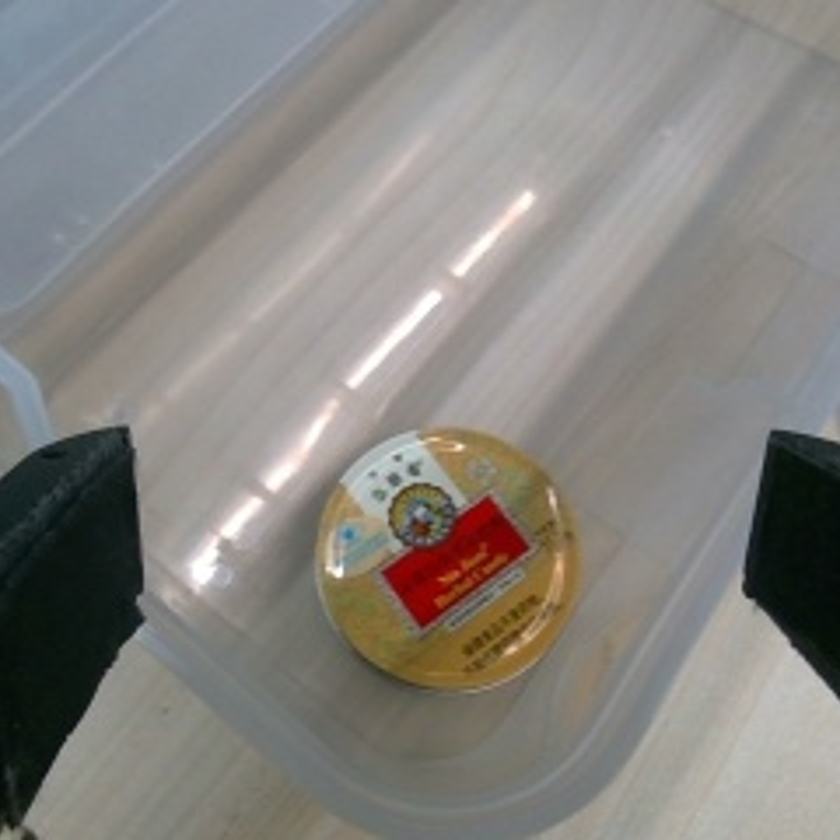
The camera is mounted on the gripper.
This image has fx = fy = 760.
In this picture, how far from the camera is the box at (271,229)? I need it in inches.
around 10.7 in
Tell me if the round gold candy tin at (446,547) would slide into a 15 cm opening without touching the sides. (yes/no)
yes
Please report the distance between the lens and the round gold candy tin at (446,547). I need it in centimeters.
around 20.2 cm
